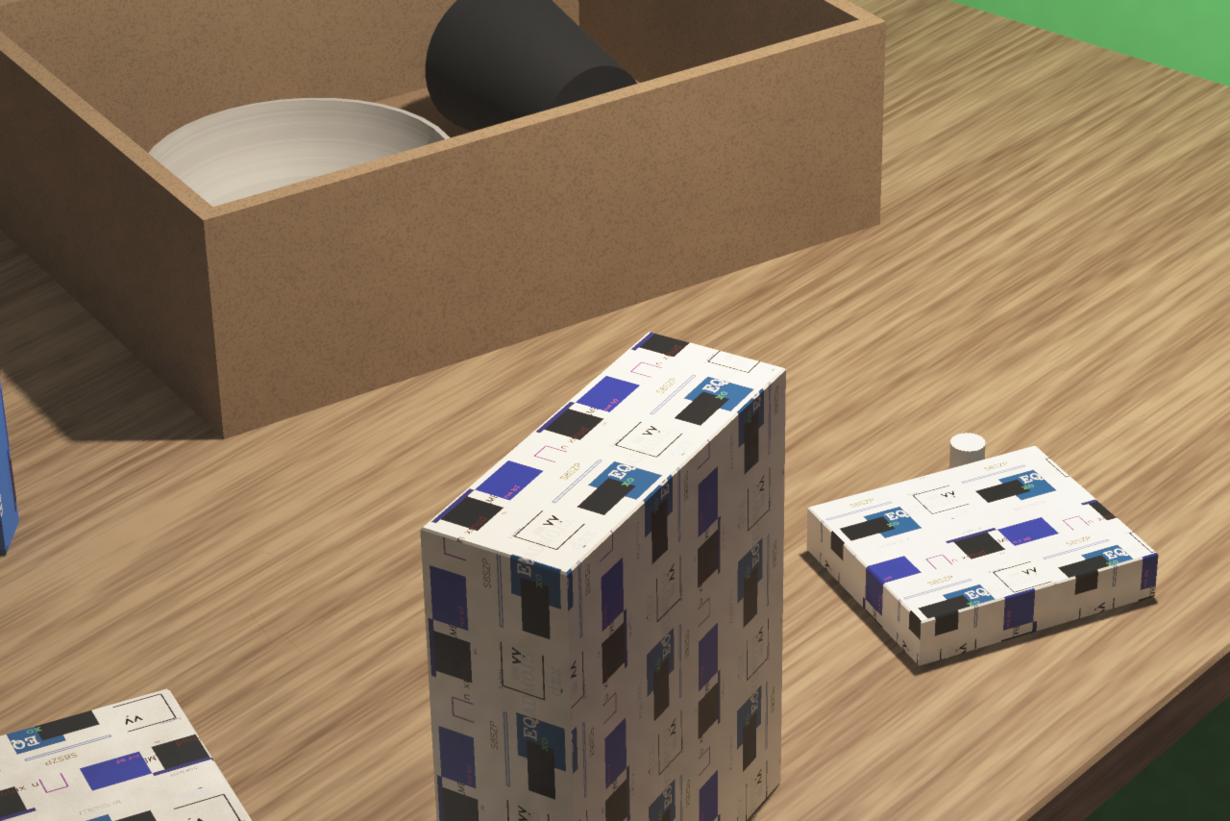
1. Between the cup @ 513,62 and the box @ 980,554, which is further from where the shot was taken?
cup
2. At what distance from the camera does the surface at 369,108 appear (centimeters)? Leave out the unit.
173
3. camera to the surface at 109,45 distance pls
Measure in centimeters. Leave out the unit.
175
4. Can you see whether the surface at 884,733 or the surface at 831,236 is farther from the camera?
surface at 831,236
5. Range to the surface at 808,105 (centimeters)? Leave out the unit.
166
